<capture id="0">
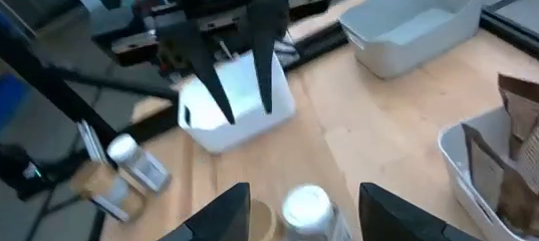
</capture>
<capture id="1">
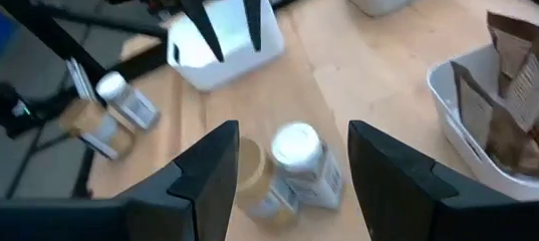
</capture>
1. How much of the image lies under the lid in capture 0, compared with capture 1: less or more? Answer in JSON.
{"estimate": "less"}
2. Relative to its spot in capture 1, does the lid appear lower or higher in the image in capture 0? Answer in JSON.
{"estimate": "lower"}
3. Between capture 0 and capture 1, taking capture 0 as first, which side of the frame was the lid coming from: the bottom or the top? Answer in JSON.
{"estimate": "the bottom"}
